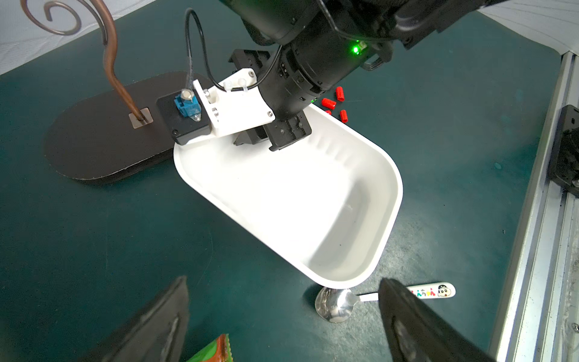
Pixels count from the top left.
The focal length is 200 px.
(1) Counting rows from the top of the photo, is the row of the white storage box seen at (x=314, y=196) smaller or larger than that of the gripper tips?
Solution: smaller
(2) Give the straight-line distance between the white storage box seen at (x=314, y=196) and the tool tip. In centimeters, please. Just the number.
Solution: 18.8
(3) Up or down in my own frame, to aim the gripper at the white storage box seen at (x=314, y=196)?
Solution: down
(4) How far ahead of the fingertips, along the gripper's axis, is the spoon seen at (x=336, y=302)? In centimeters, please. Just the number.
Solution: 7.5
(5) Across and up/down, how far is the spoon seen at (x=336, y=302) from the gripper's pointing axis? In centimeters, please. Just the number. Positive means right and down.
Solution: (+5.4, +12.4)
